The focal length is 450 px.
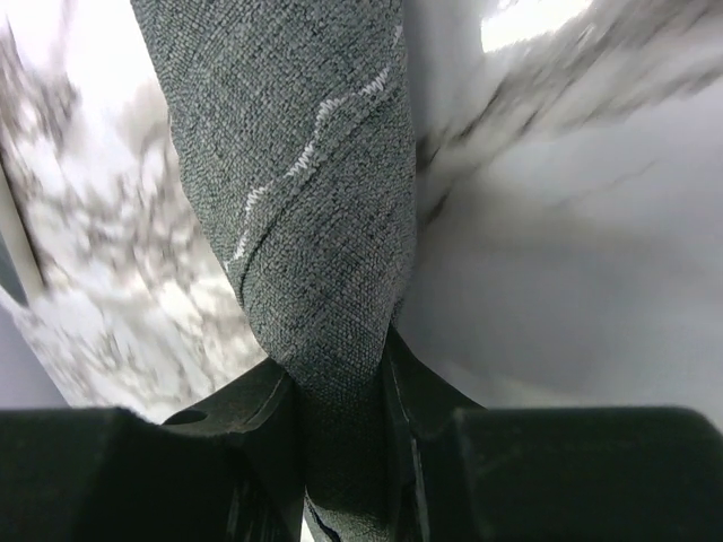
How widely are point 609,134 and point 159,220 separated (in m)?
0.203

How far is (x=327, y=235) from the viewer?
90 mm

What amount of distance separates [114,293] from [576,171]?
0.315 metres

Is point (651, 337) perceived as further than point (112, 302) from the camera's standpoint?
No

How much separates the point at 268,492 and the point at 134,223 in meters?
0.208

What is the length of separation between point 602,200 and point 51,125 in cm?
28.1

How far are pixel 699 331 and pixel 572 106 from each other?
5.7 centimetres

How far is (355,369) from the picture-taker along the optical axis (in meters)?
0.099

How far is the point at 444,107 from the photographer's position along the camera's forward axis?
0.356ft

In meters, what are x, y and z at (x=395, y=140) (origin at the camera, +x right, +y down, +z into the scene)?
(0.006, -0.028, 0.092)

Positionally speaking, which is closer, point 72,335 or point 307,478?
point 307,478

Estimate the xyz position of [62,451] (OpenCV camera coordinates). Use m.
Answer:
(-0.022, 0.013, 0.032)

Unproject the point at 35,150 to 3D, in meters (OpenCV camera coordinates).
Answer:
(-0.208, -0.078, 0.277)

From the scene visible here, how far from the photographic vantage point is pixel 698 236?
0.089 m

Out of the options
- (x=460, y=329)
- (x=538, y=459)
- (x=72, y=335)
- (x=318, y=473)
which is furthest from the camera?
(x=72, y=335)

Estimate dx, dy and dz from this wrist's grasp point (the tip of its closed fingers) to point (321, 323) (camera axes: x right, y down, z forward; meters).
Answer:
(-0.003, -0.009, -0.054)

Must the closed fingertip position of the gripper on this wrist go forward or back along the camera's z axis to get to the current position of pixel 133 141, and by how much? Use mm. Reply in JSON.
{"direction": "forward", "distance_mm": 53}

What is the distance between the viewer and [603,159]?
0.306 ft

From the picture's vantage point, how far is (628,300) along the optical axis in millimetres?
104

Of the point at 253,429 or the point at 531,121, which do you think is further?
the point at 531,121

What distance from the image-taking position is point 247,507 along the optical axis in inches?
2.55

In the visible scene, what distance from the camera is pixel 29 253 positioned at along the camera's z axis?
381 mm

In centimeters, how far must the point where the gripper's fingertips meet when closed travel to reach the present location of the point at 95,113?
16.9

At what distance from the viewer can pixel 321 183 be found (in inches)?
3.42

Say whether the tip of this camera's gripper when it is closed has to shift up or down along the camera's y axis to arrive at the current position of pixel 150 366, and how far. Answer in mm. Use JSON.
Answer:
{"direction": "down", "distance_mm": 53}

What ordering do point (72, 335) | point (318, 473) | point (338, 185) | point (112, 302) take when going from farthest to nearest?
point (72, 335), point (112, 302), point (318, 473), point (338, 185)

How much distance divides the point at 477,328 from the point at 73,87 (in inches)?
8.62
